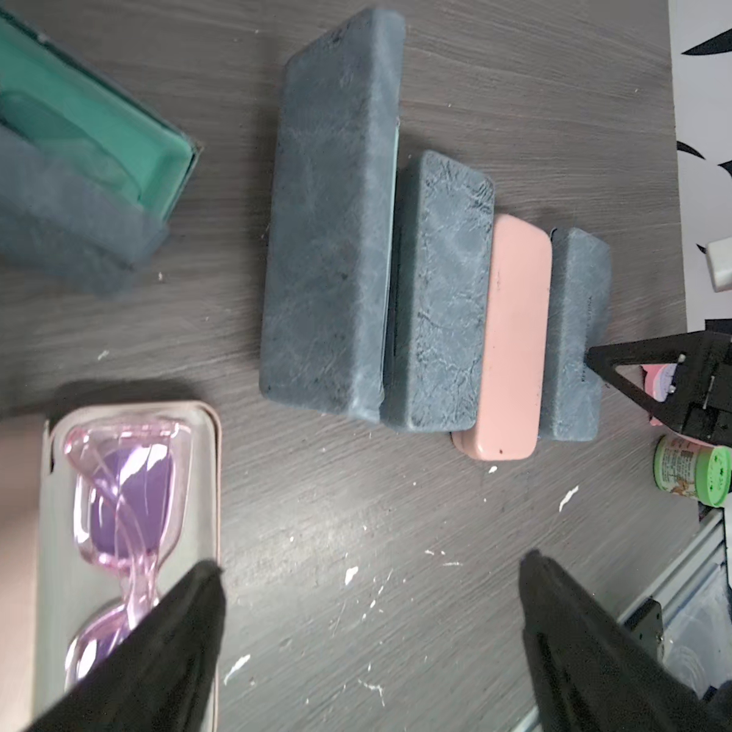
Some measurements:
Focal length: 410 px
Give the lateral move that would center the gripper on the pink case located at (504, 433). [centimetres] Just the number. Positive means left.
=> -9.8
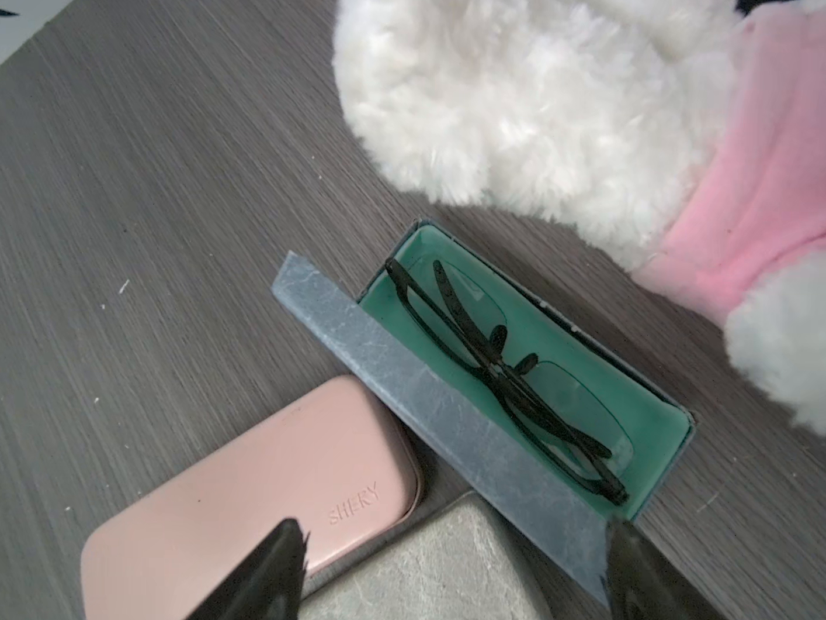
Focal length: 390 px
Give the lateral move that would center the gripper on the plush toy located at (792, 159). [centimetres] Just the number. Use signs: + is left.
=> -8.7
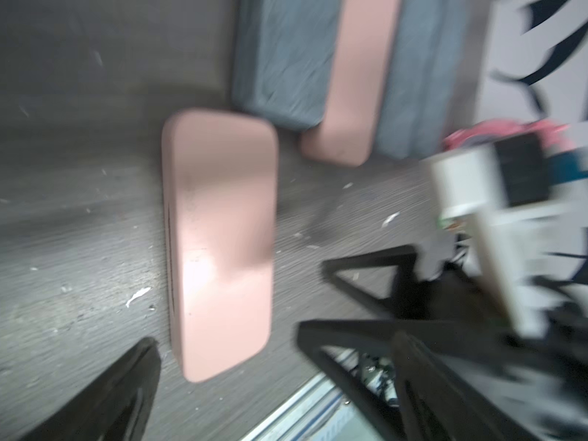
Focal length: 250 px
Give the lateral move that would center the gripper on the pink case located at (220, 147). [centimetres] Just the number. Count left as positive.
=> 2.8
